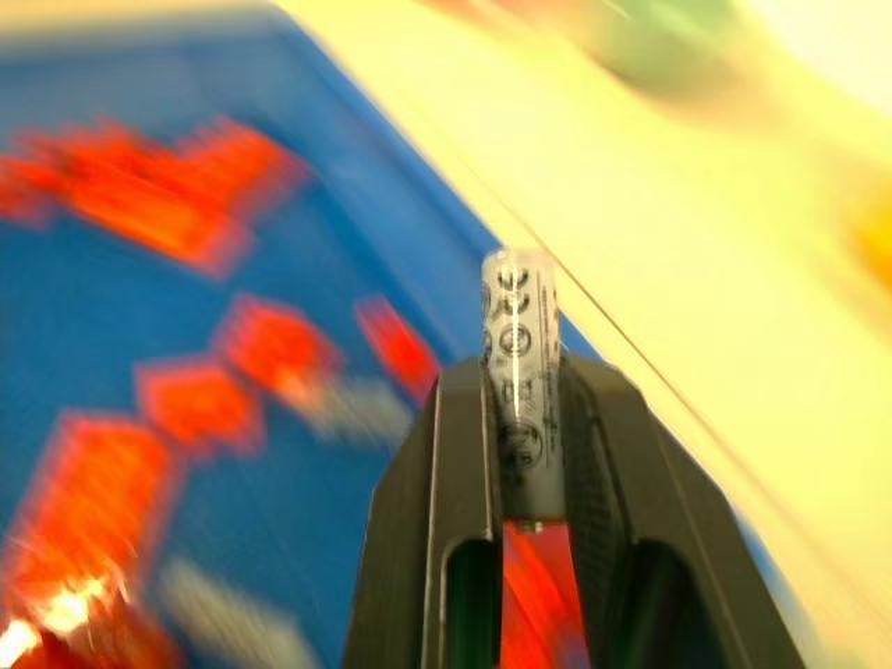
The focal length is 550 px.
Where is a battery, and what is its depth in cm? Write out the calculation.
Location: (521, 317)
Edge pixels: (518, 249), (526, 525)
Size in the image = sqrt((526 - 518)^2 + (525 - 249)^2) = 276 px
Actual size ≈ 4.9 cm
Distance = focal length * actual size / size in the image = 550 * 4.9 / 276 = 9.8 cm
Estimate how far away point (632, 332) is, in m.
0.274
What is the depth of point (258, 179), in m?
0.265
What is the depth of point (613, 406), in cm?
7.1
